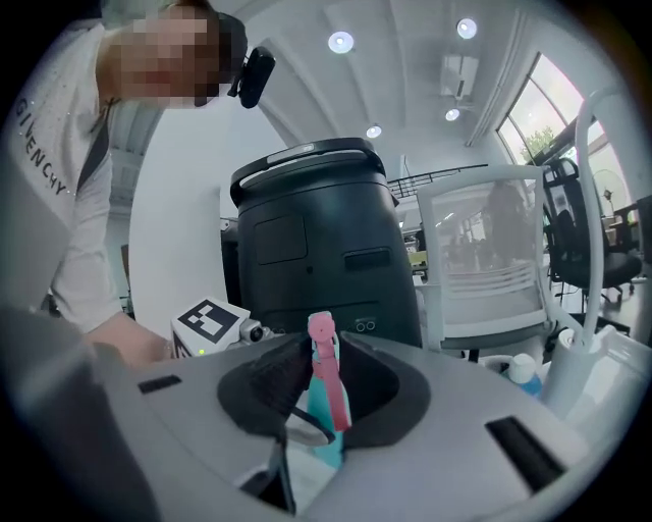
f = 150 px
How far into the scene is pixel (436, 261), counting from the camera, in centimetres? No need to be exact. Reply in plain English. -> I'd say 43 centimeters.
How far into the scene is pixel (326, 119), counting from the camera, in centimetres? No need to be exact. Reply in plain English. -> I'd say 399 centimeters.
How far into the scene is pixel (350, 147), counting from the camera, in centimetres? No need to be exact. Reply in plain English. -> I'd say 33 centimeters.
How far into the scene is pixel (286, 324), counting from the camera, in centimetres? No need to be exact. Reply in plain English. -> I'd say 39 centimeters.
